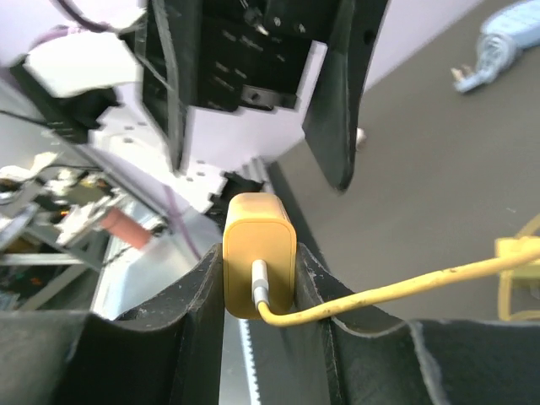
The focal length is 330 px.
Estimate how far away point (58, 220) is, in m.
1.311
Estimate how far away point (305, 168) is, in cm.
68.8
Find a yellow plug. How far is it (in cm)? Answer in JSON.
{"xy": [259, 232], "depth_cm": 12.1}
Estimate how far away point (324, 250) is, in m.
0.517
